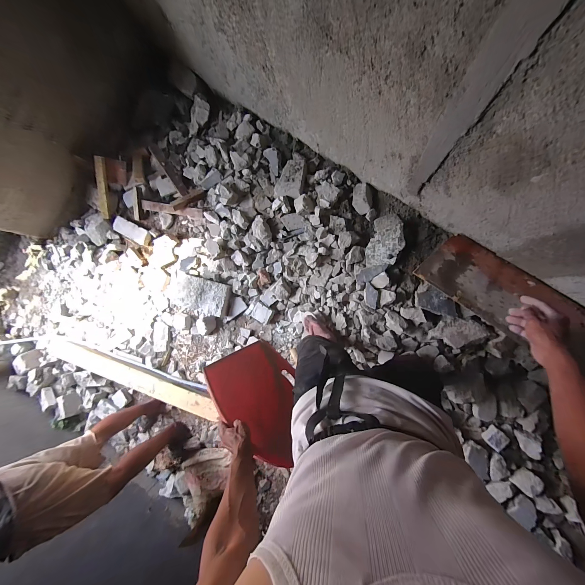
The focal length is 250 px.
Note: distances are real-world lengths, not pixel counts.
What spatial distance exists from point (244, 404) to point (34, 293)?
172.9cm

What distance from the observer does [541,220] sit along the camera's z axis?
855mm

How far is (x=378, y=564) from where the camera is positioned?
18.0 cm

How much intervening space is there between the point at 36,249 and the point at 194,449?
1.616m

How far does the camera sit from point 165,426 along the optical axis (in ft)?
5.015

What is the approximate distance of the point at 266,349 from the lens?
3.516 ft

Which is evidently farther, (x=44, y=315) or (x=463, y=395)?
(x=44, y=315)

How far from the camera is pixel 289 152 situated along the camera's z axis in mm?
1450

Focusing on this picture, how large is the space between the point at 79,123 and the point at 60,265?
0.868 m

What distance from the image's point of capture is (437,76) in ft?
2.118

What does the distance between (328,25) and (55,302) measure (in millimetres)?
2044

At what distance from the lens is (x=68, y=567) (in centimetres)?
102.7

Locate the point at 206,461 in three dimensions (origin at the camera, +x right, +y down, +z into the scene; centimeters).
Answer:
(-49.3, 96.8, 141.8)

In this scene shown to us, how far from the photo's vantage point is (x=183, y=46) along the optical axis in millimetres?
1322

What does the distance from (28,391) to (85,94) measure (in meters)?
1.812

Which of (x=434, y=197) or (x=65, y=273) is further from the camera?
(x=65, y=273)

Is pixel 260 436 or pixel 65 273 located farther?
pixel 65 273

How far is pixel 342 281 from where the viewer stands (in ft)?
4.577

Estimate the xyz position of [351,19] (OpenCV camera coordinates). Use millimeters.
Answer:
(156, -725, 657)

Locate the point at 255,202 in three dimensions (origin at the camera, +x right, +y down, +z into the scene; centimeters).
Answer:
(-22.6, -54.7, 150.0)

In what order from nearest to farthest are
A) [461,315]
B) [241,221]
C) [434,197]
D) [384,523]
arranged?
1. [384,523]
2. [434,197]
3. [461,315]
4. [241,221]

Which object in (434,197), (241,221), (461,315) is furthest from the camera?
(241,221)

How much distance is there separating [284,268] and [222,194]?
1.833 feet
